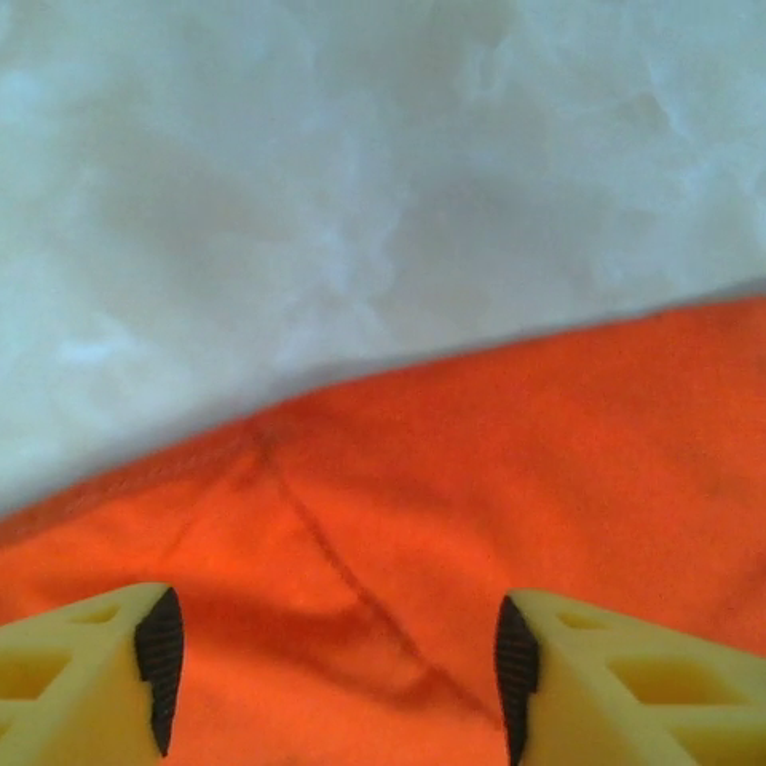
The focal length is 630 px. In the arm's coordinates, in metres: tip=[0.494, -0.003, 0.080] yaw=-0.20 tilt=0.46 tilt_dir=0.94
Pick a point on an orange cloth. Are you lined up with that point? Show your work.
Orange cloth: pixel (655, 469)
Spot straight below the gripper: (290, 523)
Offset right in the picture ≈ 0.099 m
Offset up in the picture ≈ 0.011 m
Picture right, in the arm's axes = (cos(yaw), sin(yaw)) = (cos(-0.20), sin(-0.20)) = (0.980, -0.199)
Picture up, in the arm's axes = (-sin(yaw), cos(yaw)) = (0.199, 0.980)
Move = offset right * picture right + offset up * picture up = 0.099 * (0.980, -0.199) + 0.011 * (0.199, 0.980) = (0.099, -0.009) m
New position = tip + move = (0.494, -0.003) + (0.099, -0.009) = (0.593, -0.012) m
Distance to move = sqrt(0.099^2 + (-0.009)^2) = 0.099 m
Lined up (within 0.02 m)? 0.099 >= 0.02, so no
